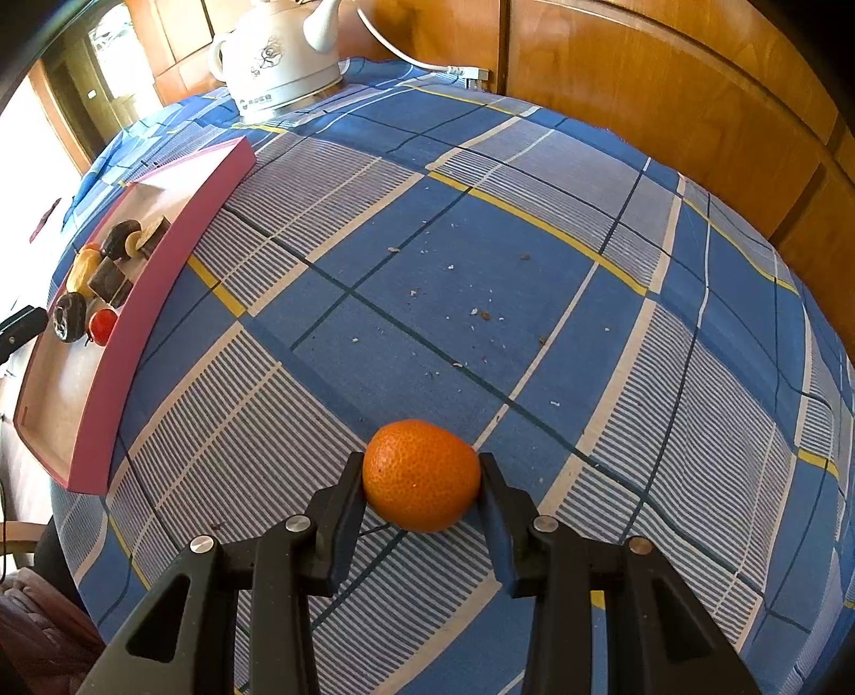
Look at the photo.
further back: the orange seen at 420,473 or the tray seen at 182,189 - The tray
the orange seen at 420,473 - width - 3.8 centimeters
